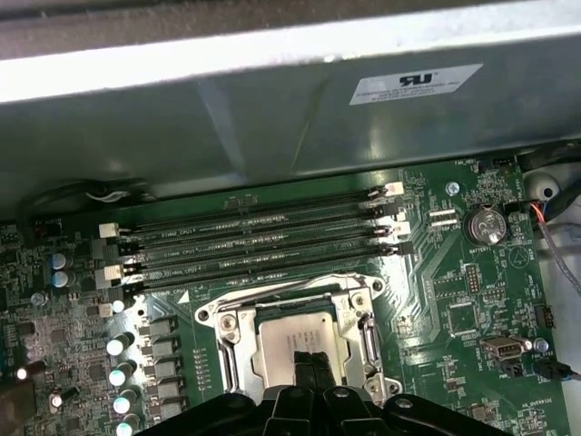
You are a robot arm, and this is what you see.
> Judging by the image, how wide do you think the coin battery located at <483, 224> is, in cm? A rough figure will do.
Looks like 2 centimetres.
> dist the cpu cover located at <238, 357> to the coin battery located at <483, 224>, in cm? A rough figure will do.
Approximately 15 centimetres.
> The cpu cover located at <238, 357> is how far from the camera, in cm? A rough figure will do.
About 18 centimetres.
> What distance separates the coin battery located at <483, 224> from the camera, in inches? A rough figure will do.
8 inches.
